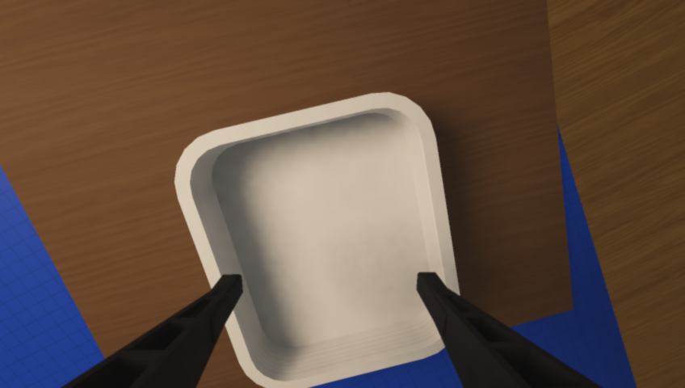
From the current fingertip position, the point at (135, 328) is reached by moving 13.9 centimetres to the left, 6.8 centimetres down and 5.9 centimetres forward.
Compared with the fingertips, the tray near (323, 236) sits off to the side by 0.5 centimetres to the left.
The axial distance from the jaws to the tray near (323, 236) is 6.0 centimetres.
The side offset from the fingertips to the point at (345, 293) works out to 1.0 centimetres to the right.
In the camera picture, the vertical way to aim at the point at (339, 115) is up.
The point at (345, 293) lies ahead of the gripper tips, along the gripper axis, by 6.0 centimetres.
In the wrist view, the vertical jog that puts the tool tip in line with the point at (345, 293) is 4.4 centimetres down.
